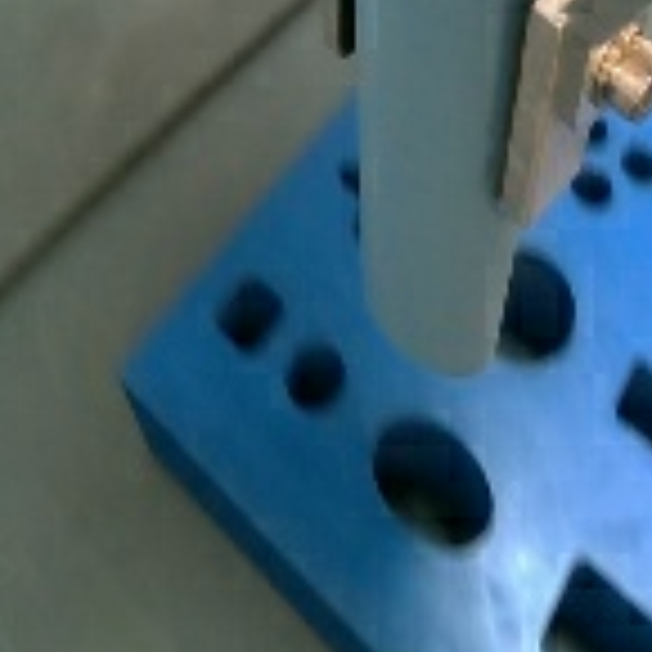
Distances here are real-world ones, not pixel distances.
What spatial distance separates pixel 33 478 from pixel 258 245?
0.118 m

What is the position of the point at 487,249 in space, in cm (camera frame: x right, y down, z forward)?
(3.6, -1.3, 15.5)

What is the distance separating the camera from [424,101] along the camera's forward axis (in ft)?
0.427

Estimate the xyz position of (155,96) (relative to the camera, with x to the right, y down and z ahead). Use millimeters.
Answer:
(-90, -91, 375)

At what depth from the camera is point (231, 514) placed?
0.260 metres

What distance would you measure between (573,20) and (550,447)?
6.40 inches

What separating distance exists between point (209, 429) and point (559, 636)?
0.469 feet

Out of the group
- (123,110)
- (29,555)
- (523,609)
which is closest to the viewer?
(523,609)

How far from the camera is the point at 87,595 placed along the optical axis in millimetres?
286

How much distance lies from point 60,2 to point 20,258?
0.094m

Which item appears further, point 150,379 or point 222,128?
point 222,128

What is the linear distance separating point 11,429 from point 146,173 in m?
0.113

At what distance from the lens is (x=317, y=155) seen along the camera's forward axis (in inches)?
12.03

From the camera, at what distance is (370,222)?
166 millimetres

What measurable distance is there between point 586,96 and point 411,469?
18.4cm

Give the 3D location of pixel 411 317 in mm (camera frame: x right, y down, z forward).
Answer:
(21, -2, 173)

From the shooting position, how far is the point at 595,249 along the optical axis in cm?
28.0

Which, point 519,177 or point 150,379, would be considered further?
point 150,379

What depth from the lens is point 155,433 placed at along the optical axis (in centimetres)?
27.7

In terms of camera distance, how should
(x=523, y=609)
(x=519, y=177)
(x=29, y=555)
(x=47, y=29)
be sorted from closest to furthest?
(x=519, y=177) → (x=523, y=609) → (x=29, y=555) → (x=47, y=29)

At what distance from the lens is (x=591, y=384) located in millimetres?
256

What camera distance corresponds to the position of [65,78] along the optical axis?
13.68 inches

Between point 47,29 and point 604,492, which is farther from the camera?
point 47,29
